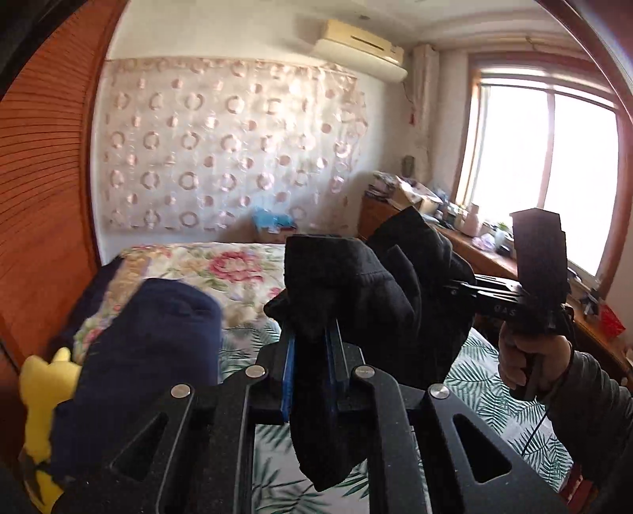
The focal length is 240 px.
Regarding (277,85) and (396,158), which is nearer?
(277,85)

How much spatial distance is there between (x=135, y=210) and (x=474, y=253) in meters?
2.315

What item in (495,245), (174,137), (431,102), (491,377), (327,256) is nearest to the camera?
(327,256)

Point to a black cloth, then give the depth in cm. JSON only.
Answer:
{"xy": [356, 284], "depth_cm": 11.5}

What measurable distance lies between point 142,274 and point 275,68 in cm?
165.6

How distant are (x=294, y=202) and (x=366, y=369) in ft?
6.363

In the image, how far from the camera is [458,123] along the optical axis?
55.59 inches

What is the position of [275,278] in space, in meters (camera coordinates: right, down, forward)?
(-0.154, 0.052, 1.063)

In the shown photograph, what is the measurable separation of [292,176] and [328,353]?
6.232 ft

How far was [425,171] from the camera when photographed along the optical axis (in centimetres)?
178.9

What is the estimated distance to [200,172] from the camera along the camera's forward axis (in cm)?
155.7

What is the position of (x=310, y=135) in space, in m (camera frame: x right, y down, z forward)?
(-0.002, -1.024, 1.709)

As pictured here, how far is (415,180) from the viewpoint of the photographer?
6.132 feet

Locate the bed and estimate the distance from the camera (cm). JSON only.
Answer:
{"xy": [245, 268], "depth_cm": 108.7}

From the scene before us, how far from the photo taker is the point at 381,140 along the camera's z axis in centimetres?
191.4

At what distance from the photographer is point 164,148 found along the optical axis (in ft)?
4.464

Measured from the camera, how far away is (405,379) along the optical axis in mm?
133

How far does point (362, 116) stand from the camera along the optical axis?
175.9 centimetres

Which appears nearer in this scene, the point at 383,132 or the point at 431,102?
the point at 431,102
